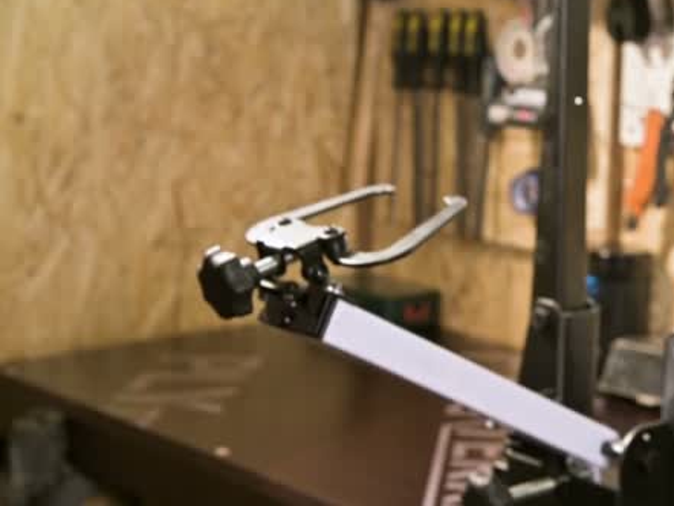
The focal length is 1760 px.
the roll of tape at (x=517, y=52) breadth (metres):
0.053
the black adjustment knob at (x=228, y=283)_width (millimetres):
42
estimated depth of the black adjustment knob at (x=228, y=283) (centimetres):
126.5
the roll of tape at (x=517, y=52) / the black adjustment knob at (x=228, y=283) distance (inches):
39.2
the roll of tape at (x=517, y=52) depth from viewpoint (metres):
2.195
